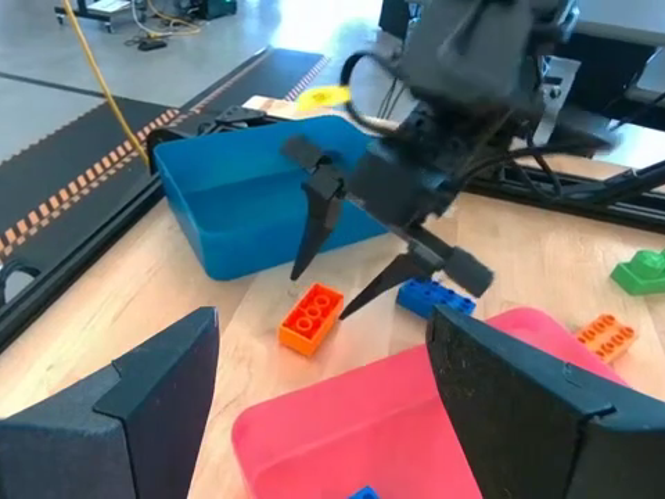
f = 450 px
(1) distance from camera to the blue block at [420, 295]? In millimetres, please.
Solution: Approximately 411 millimetres.
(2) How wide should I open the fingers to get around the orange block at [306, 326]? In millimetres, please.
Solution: 37 millimetres, roughly.
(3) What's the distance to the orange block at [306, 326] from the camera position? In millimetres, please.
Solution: Its depth is about 385 millimetres.
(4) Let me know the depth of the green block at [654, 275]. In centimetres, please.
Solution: 44.4 centimetres or so.
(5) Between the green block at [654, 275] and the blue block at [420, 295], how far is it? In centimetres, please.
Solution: Roughly 24.8 centimetres in a straight line.
